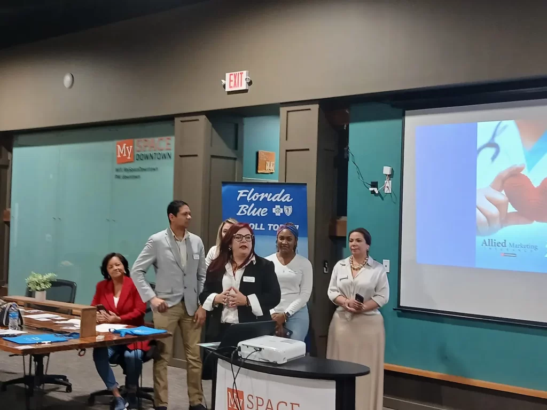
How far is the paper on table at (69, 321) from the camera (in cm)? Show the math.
Endpoints: (55, 321), (80, 326)
Actual size: about 18.3 cm
Size in pixels = sqrt((80 - 55)^2 + (326 - 321)^2) = 25 px
Focal length: about 570 px
Distance = focal length * actual size / size in pixels = 570 * 18.3 / 25 = 417.2 cm
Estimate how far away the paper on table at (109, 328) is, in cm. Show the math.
Endpoints: (95, 327), (128, 325)
Actual size: about 23.0 cm
Size in pixels = sqrt((128 - 95)^2 + (327 - 325)^2) = 33 px
Distance = focal length * actual size / size in pixels = 570 * 23.0 / 33 = 397.3 cm
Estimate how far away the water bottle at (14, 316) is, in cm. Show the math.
Endpoints: (14, 306), (14, 330)
Actual size: about 16.2 cm
Size in pixels = 330 - 306 = 24 px
Distance = focal length * actual size / size in pixels = 570 * 16.2 / 24 = 384.8 cm
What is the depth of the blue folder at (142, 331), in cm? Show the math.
Endpoints: (114, 333), (166, 330)
Actual size: about 35.2 cm
Size in pixels = sqrt((166 - 114)^2 + (333 - 330)^2) = 52 px
Distance = focal length * actual size / size in pixels = 570 * 35.2 / 52 = 385.8 cm
